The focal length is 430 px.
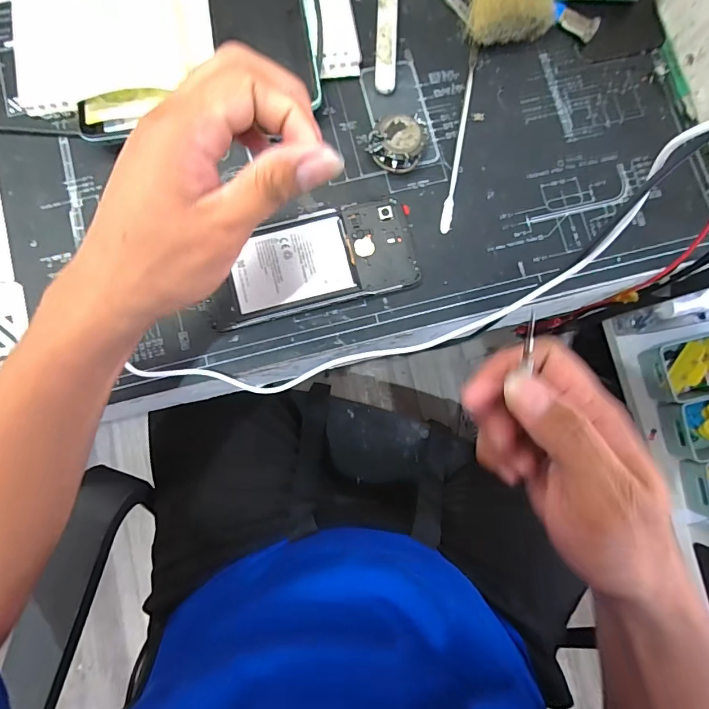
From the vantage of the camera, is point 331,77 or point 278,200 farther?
point 331,77

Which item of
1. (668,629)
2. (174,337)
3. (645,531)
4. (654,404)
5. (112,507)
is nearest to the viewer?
(645,531)

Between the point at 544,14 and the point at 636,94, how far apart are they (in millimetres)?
99

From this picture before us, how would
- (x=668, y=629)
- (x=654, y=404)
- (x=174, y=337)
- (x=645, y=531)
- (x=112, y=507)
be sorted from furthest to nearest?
(x=654, y=404) → (x=112, y=507) → (x=174, y=337) → (x=668, y=629) → (x=645, y=531)

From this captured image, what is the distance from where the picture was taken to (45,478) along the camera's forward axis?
236mm

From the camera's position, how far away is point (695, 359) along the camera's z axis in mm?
740

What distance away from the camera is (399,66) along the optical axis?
34.6cm

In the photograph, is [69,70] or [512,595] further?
[512,595]

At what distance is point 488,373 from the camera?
0.212m

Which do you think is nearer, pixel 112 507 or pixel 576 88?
pixel 576 88

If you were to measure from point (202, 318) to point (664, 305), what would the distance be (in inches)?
30.38

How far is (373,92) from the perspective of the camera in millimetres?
342

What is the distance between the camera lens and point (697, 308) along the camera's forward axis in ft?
2.500

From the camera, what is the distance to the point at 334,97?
13.44 inches

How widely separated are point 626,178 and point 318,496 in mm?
416

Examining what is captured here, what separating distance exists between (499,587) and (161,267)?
0.440 metres

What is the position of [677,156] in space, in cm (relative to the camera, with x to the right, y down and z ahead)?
(13.9, -8.5, 18.5)

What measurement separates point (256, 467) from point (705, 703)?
38.7cm

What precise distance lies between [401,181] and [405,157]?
2.3 centimetres

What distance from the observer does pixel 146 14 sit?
33.2cm

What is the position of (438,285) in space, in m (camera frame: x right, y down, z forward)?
(0.063, -0.052, 0.327)

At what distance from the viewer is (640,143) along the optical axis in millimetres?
344

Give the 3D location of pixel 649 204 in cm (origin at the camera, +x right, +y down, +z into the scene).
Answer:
(23.3, -11.8, 34.0)
